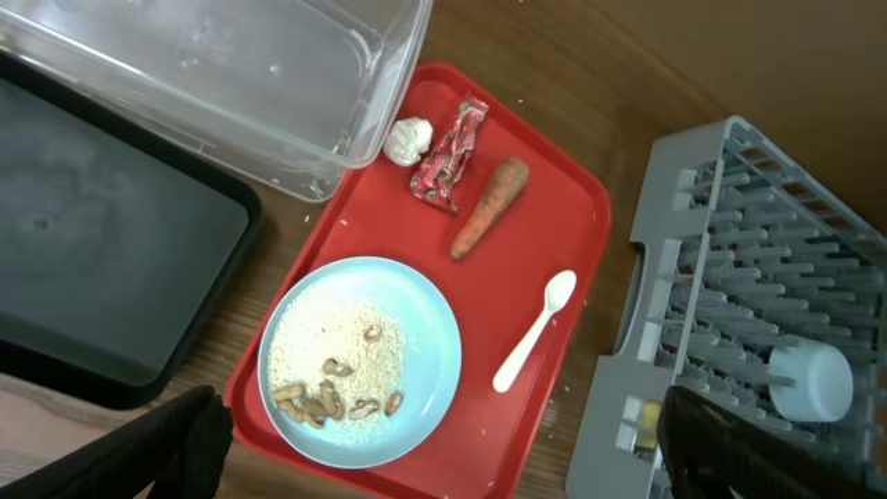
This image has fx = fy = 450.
Could you estimate how far the pale blue plate at [367, 277] is from the fingertips of the gripper?
Answer:
Around 32.9 cm
